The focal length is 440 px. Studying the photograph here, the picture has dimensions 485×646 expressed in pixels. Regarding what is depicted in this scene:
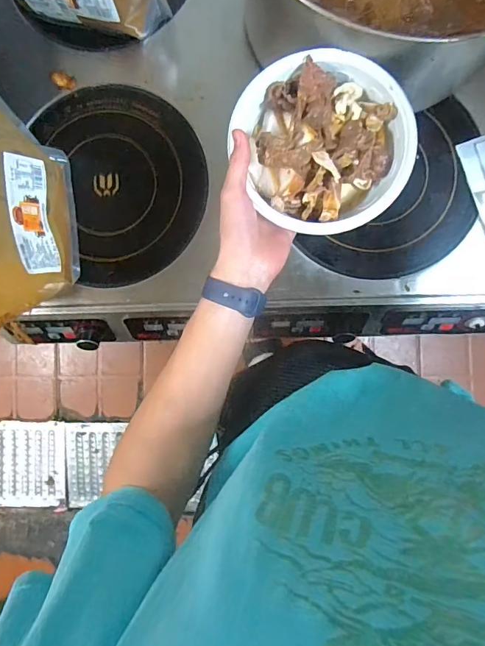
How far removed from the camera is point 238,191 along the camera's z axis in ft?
1.28

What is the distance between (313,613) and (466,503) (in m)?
0.12

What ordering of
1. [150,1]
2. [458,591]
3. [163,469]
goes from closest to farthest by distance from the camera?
[458,591], [163,469], [150,1]

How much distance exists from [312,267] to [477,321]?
237 millimetres

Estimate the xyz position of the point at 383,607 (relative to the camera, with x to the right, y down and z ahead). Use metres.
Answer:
(0.065, 0.132, 0.230)

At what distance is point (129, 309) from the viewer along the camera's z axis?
1.967 ft

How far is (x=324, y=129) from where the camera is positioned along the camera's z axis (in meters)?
0.41

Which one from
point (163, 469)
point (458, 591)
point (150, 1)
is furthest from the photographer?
point (150, 1)

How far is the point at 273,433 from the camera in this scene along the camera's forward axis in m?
0.37

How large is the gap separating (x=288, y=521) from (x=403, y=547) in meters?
0.06

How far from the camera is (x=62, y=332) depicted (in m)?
0.64

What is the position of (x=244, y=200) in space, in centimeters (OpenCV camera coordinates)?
(0.1, -11.5, 39.2)

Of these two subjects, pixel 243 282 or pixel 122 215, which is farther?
pixel 122 215

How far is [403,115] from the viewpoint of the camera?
0.40 meters

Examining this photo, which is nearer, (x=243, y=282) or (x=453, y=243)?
(x=243, y=282)

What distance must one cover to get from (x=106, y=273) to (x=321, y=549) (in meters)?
0.45

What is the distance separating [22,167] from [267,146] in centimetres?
31.3

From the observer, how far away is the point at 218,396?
1.370 feet

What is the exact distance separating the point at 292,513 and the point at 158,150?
485 millimetres

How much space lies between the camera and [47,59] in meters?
0.66

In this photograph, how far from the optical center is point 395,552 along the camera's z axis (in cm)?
26.0

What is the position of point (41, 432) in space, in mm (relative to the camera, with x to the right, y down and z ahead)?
(-695, 364, 1522)

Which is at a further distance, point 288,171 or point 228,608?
point 288,171
